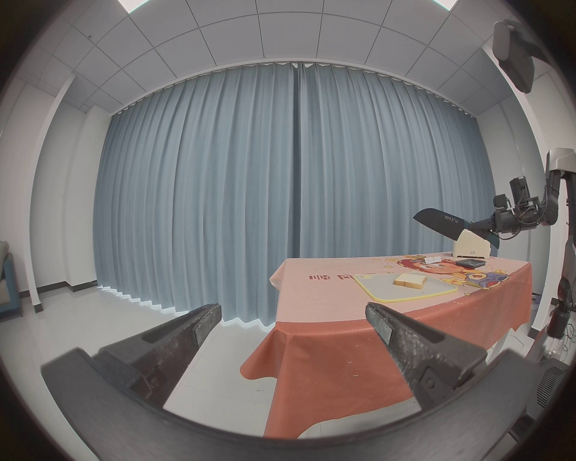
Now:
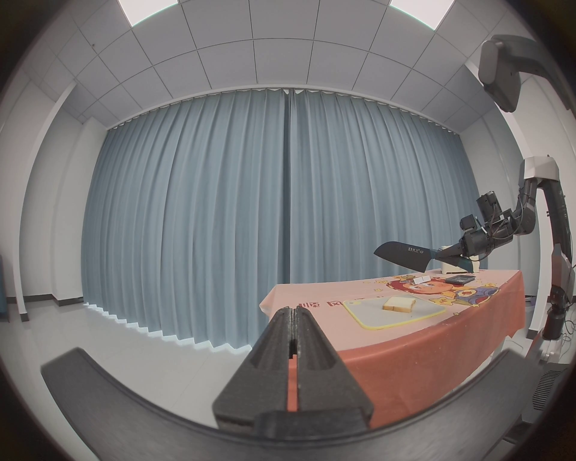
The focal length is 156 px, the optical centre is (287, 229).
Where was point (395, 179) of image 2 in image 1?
[409, 158]
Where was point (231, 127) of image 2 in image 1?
[238, 103]
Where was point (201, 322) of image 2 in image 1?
[212, 297]
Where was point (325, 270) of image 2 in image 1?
[335, 247]
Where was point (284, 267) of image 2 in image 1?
[294, 244]
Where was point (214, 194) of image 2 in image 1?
[223, 171]
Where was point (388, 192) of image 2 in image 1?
[402, 171]
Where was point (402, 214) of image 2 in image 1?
[415, 194]
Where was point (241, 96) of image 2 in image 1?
[247, 71]
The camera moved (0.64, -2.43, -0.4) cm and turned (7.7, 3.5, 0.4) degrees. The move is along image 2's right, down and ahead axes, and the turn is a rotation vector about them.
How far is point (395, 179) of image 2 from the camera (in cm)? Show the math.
Same point in image 1: (409, 158)
Lens distortion: too large to triangulate
Depth by eye ≈ 143.1 cm
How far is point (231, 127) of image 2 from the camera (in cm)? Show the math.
Same point in image 1: (238, 103)
Lens distortion: too large to triangulate
Depth by eye ≈ 143.4 cm
